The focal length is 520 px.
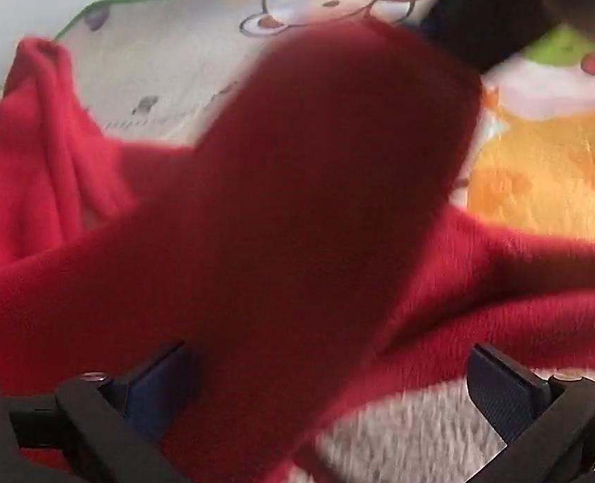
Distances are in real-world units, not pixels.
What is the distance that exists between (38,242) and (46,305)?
0.076 metres

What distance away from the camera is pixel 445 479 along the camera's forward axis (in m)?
0.144

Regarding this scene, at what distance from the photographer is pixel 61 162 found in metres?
0.286

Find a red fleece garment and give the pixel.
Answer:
(271,208)

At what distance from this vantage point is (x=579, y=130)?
34.2 cm

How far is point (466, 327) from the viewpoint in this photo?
0.188m

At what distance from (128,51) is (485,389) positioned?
0.639 meters

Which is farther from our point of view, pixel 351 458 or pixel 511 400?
pixel 351 458

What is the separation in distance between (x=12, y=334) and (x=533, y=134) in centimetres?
34.5

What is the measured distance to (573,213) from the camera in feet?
0.911

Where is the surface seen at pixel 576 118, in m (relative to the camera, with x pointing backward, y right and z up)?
(-0.351, 0.210, 0.093)

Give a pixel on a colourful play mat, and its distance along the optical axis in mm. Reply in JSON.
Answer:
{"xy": [593, 174], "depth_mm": 302}

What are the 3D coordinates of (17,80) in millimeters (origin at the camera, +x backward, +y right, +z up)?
(-351, -217, 122)

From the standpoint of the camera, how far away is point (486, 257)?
0.685 ft

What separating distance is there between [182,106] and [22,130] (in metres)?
0.217

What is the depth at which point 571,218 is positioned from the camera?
0.275 metres

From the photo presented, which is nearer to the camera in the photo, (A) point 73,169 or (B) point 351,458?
(B) point 351,458

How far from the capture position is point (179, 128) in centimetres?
44.1
